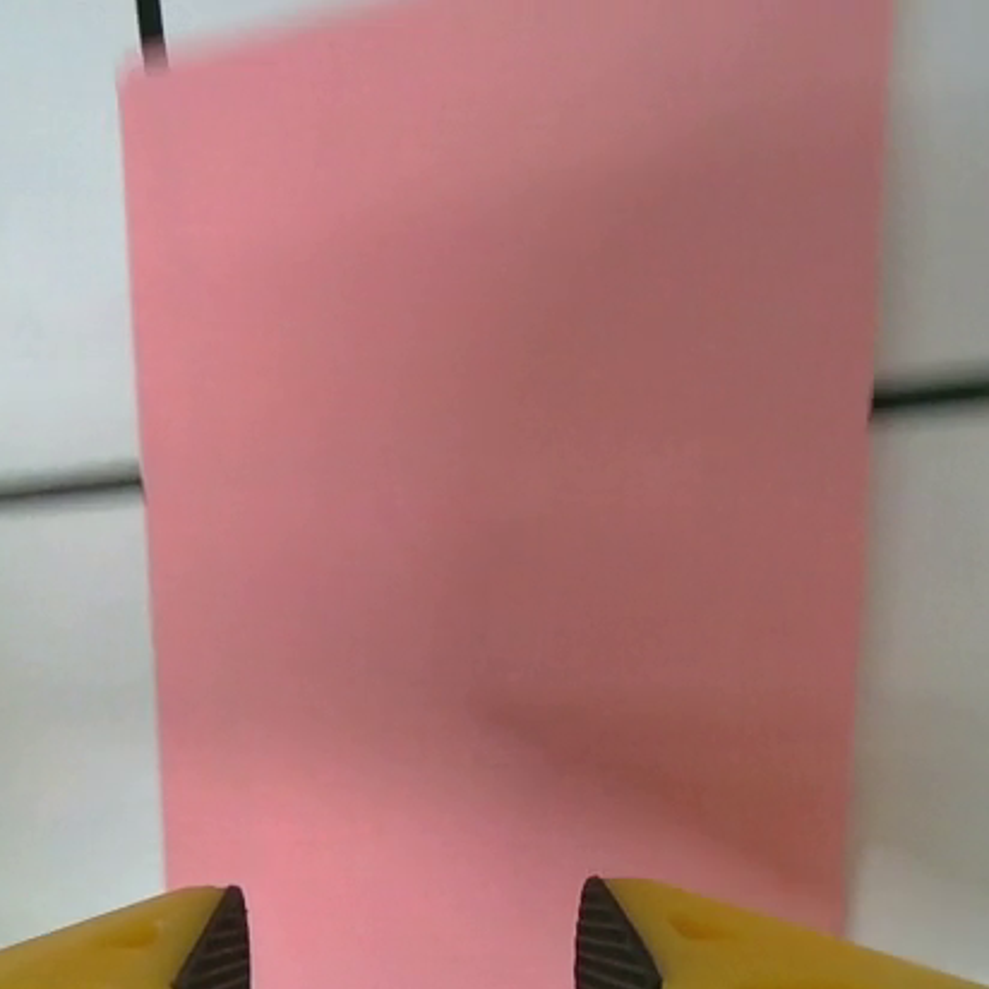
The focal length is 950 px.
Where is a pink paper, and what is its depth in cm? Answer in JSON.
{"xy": [502, 277], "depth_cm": 11.2}
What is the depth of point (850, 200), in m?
0.10
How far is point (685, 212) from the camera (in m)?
0.10
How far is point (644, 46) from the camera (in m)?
0.10
